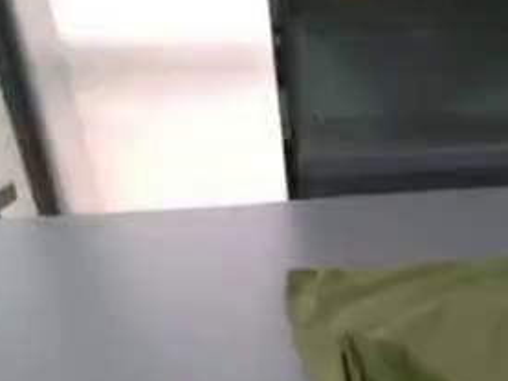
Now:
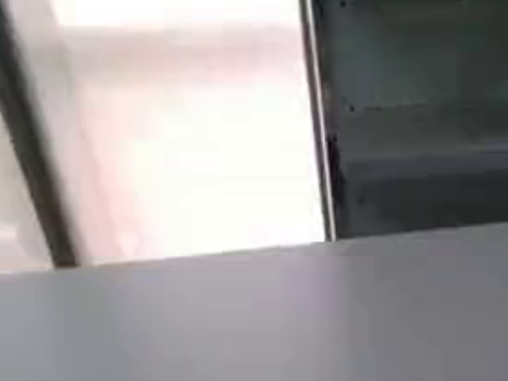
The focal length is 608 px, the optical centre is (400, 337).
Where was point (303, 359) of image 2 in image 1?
[232, 260]
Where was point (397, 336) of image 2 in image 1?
[293, 250]
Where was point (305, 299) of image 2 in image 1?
[240, 233]
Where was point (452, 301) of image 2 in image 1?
[335, 235]
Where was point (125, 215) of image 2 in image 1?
[114, 207]
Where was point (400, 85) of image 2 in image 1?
[358, 100]
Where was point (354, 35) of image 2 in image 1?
[319, 57]
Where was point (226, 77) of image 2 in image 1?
[208, 89]
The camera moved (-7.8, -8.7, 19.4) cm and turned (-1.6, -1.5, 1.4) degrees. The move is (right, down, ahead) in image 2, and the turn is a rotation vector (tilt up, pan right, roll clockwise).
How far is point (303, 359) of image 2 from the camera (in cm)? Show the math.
Same point in image 1: (232, 260)
Lens distortion: small
Without the rotation = (232, 260) rotated by (1.6, 1.5, -1.4) degrees = (246, 247)
Parallax in y = 247 - 359 = -112 px
Pixels from centre = 247 - 337 = -90 px
Depth = (focal length * move down - pixels from centre * move ahead) / parallax = (608 * (-8.7) - (-90) * 19.4) / (-112) = (-5289.6 - (-1746)) / (-112) = -3543.6 / (-112) = 31.6 cm
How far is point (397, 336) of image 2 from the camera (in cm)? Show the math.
Same point in image 1: (293, 250)
Lens distortion: small
Without the rotation = (293, 250) rotated by (1.6, 1.5, -1.4) degrees = (307, 235)
Parallax in y = 235 - 336 = -101 px
Pixels from centre = 235 - 337 = -102 px
Depth = (focal length * move down - pixels from centre * move ahead) / parallax = (608 * (-8.7) - (-102) * 19.4) / (-101) = (-5289.6 - (-1978.8)) / (-101) = -3310.8 / (-101) = 32.8 cm
